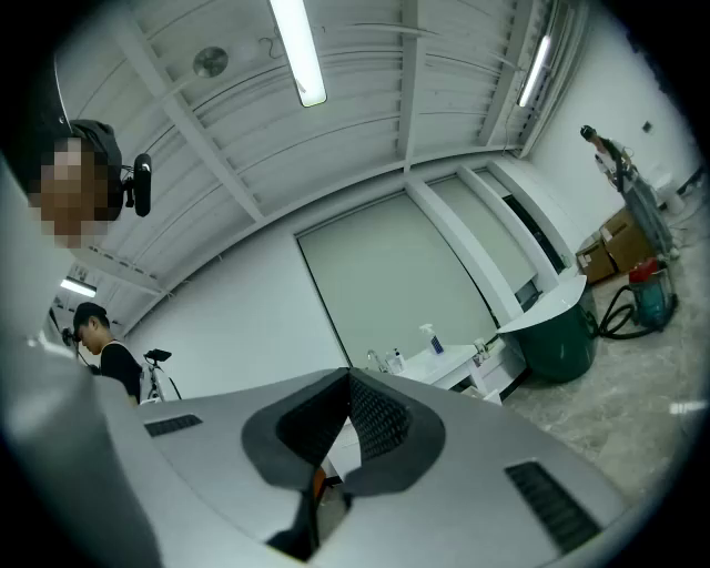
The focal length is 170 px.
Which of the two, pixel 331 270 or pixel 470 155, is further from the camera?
pixel 470 155

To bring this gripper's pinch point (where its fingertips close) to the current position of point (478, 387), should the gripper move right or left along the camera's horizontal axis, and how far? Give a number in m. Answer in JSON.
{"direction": "right", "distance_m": 0.723}

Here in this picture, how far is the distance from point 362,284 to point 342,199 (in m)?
1.054

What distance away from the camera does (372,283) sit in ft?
5.516

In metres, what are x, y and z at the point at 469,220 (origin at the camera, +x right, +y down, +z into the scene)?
(1.516, -0.883, 1.816)

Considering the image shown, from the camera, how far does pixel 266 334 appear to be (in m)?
1.447

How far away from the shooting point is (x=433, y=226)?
72.52 inches

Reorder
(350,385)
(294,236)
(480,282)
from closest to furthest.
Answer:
1. (350,385)
2. (480,282)
3. (294,236)

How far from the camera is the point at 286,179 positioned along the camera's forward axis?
156.8 cm

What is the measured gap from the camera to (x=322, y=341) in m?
1.378

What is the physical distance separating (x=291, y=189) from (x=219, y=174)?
82.0 cm

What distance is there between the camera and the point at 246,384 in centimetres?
131.8

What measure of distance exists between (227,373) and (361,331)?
1.421 metres

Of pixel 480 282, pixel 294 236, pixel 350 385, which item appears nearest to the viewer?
pixel 350 385

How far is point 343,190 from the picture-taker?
6.222ft

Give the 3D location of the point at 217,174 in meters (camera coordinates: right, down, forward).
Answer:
(-1.130, -0.966, 1.032)

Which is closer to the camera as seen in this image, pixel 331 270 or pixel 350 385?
pixel 350 385

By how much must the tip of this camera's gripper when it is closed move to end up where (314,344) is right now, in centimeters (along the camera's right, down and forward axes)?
(-31.0, 42.1, 127.0)

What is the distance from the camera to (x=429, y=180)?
203.5cm

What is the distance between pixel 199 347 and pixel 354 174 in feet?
8.827

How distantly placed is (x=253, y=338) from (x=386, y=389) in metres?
1.725

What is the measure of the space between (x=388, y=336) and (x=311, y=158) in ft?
6.471

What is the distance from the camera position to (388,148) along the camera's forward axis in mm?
1694

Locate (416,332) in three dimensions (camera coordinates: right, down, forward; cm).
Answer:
(60.7, 40.8, 149.5)

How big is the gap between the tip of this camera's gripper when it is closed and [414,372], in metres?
1.138

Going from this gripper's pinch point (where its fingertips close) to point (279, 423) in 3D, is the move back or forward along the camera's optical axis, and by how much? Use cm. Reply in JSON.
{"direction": "back", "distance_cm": 5.5}

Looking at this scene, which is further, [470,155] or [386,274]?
[470,155]
